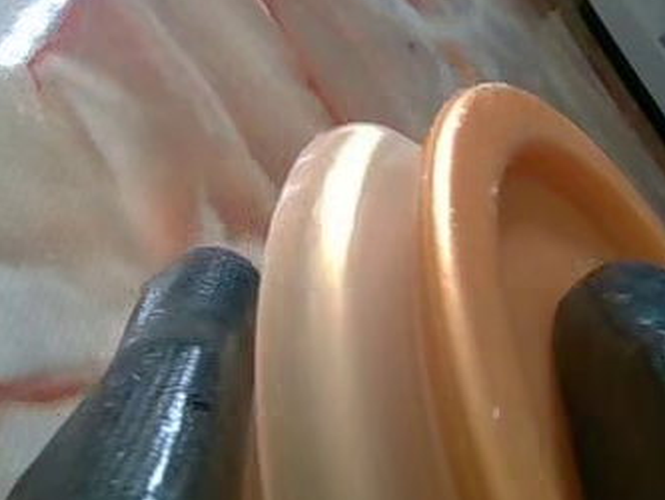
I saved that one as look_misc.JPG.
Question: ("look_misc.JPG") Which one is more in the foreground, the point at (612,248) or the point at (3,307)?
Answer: The point at (3,307)

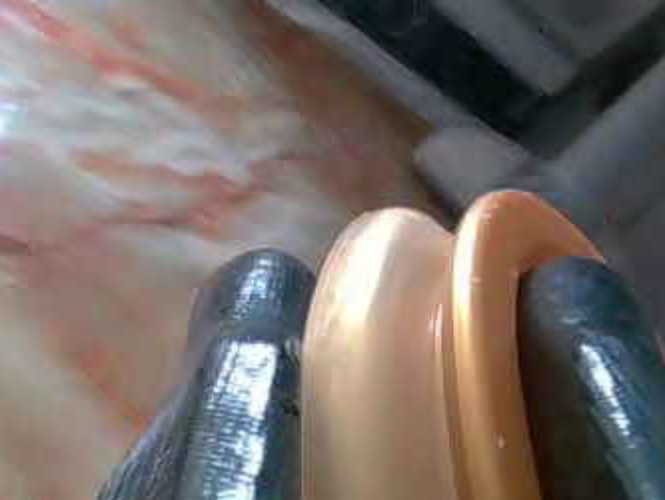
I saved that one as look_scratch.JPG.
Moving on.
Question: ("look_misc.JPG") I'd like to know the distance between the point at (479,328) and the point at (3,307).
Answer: 67 mm

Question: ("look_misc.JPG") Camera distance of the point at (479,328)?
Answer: 81 mm

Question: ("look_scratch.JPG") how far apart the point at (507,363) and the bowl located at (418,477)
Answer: 15 mm

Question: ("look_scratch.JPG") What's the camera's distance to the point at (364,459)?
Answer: 73 mm

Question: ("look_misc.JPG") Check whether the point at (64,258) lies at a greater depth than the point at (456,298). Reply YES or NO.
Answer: YES

